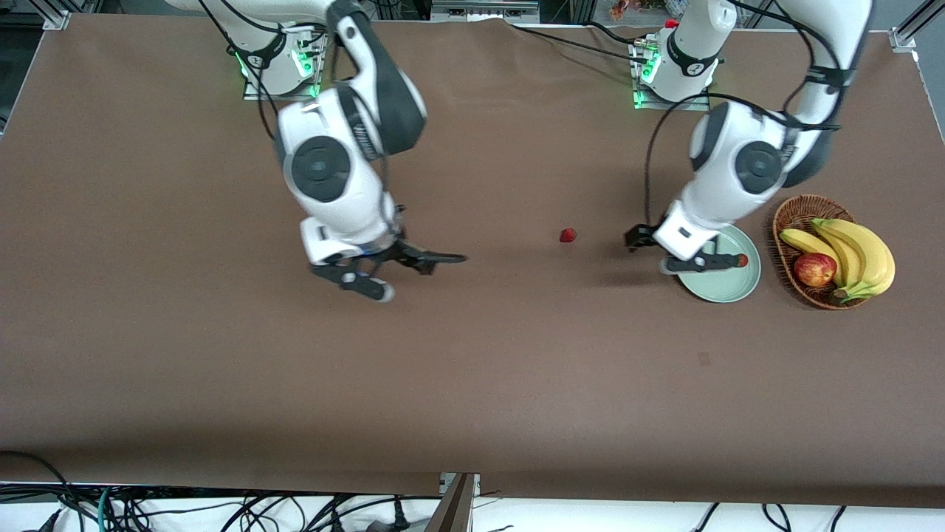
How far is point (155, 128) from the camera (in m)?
1.23
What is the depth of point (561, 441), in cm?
98.8
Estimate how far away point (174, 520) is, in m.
0.95
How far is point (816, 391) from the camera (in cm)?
102.1
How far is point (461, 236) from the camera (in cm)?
113.2
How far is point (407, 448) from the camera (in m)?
0.98
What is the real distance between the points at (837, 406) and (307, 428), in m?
1.11
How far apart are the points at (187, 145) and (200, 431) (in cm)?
69.6
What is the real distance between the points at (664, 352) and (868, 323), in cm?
46.4
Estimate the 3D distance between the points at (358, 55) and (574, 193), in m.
0.70
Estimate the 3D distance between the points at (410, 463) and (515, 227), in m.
0.56
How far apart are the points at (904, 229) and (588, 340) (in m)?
0.81
